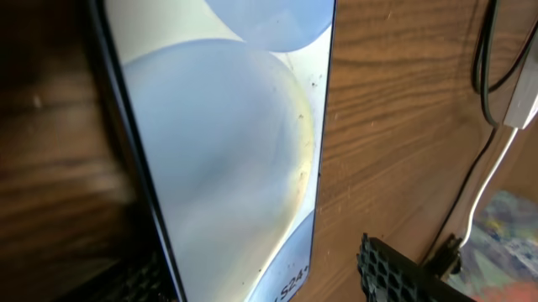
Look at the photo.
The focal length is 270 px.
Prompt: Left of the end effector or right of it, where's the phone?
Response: Left.

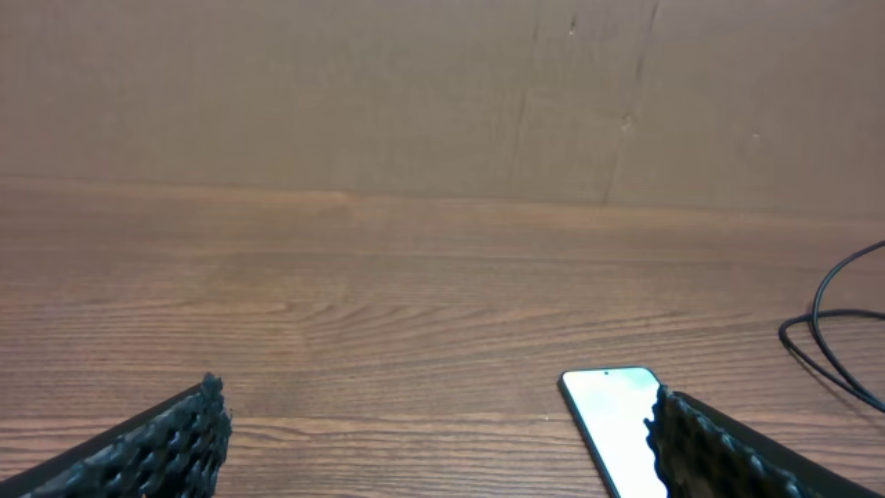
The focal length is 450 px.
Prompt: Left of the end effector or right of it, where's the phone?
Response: Right.

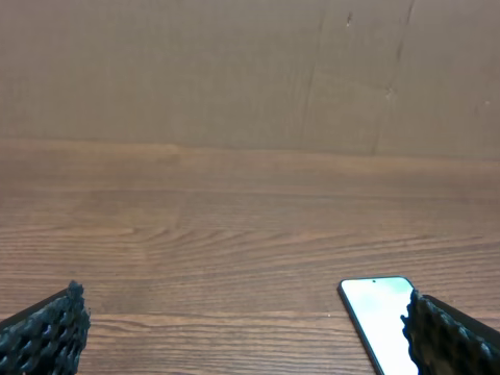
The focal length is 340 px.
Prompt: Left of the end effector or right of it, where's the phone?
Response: Right.

